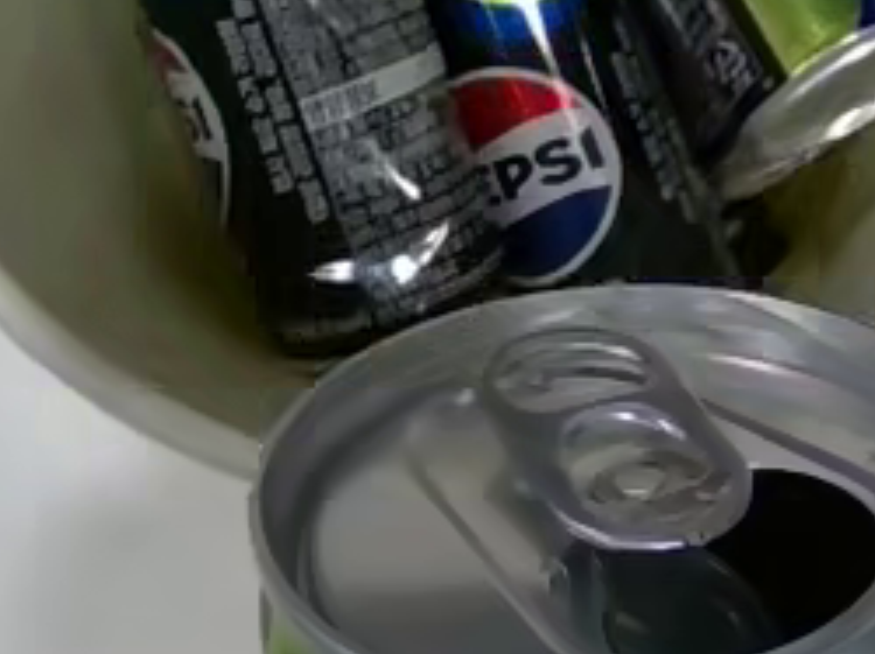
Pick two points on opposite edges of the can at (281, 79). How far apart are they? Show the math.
Actual size ≈ 4.9 cm
Edges: (183, 113), (432, 28)
Size in the image = √((432 - 183)² + (113 - 28)²) = 263 px
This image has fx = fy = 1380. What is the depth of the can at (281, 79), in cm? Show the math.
Depth = focal length · actual size / size in the image = 1380 · 4.9 / 263 = 25.7 cm
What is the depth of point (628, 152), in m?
0.275
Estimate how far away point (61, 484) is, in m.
0.420
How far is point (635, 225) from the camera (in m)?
0.272
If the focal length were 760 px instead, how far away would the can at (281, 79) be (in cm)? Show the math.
Depth = focal length · actual size / size in the image = 760 · 4.9 / 263 = 14.2 cm
